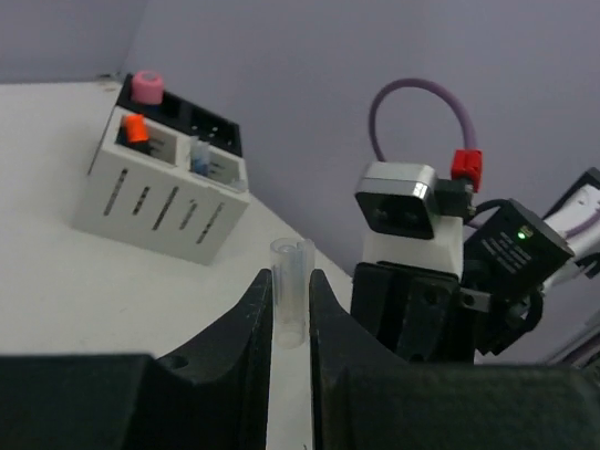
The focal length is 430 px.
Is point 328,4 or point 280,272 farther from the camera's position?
point 328,4

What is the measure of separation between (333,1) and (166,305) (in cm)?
56.9

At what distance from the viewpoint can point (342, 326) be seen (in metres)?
0.10

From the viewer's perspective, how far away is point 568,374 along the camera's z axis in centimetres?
3.3

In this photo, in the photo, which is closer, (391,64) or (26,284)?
(26,284)

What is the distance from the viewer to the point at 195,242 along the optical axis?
0.60 metres

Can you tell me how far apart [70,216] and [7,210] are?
0.227 ft

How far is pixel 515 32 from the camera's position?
64.3cm

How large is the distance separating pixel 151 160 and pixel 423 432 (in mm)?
532

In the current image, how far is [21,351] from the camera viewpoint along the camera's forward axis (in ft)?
1.34

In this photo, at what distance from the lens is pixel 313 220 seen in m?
0.87

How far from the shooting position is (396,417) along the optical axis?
0.03 meters

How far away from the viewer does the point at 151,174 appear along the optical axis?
52.0 cm

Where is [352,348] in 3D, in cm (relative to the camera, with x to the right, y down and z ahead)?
(1.0, 2.4, 8.2)

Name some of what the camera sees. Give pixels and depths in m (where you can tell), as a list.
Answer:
- orange-capped highlighter (134, 127): 0.550 m
- black container (200, 124)
- white container (156, 196): 0.541 m
- pink cylinder (148, 85): 0.622 m
- clear pen cap (291, 305)
- blue pen (200, 155): 0.603 m

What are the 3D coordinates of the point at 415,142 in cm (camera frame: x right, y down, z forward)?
(20.2, -14.5, 74.9)

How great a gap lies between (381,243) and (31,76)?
787mm

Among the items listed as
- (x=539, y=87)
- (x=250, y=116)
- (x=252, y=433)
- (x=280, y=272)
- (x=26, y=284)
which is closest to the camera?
(x=252, y=433)
